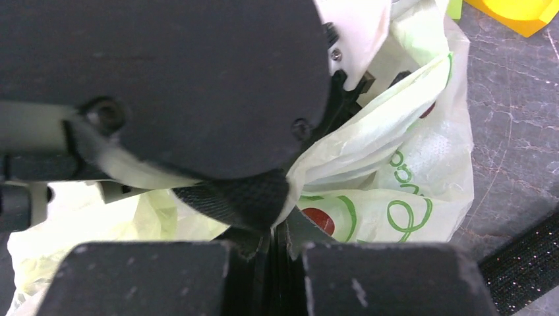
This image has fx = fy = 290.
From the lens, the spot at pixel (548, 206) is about 0.254 metres away.
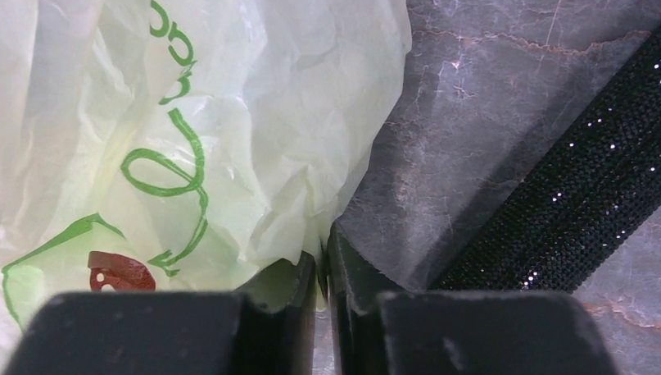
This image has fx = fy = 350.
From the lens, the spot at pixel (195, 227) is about 0.144 metres away.
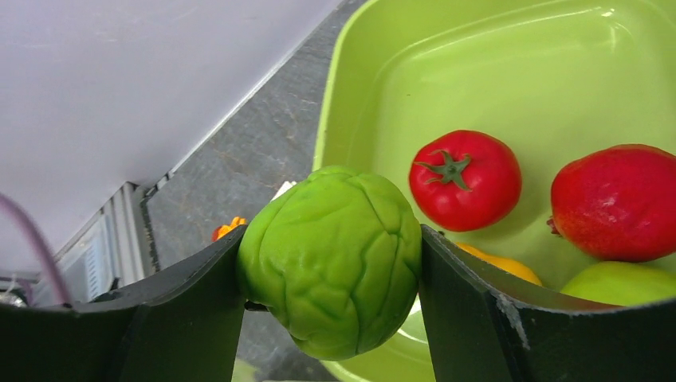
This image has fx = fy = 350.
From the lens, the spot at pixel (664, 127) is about 0.247 metres away.
